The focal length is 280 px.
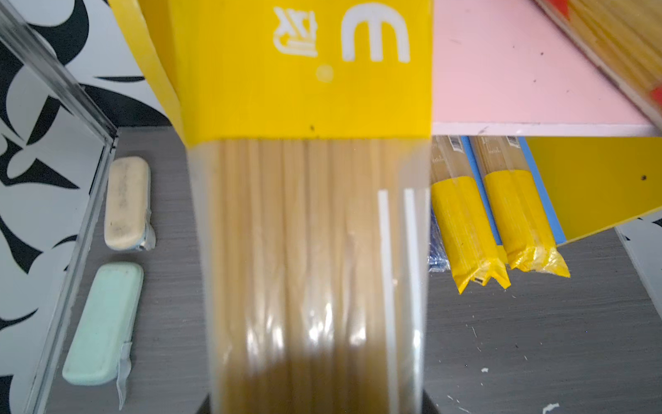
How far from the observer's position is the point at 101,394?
43.2 cm

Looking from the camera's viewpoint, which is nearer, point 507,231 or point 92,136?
point 507,231

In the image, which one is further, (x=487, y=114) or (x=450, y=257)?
(x=450, y=257)

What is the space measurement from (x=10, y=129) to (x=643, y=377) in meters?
1.17

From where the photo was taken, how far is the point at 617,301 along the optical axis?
586mm

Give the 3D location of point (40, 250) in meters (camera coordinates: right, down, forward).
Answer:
(-0.536, 0.075, 0.483)

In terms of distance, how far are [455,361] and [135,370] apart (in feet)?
1.79

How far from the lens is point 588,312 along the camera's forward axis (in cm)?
57.0

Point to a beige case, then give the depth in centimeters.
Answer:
(127,202), 50.7 centimeters

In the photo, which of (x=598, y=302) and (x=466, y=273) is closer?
(x=466, y=273)

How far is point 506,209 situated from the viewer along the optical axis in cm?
43.8

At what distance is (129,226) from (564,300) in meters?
0.84

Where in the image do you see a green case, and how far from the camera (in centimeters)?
(102,323), 43.1 centimeters

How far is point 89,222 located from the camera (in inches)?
22.86

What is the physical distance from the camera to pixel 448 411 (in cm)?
48.0

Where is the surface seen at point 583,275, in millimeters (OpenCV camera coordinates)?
(511, 130, 600)

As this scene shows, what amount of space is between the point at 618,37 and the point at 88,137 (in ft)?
2.81

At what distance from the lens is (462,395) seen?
491 millimetres

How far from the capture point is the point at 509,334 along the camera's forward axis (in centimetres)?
53.9
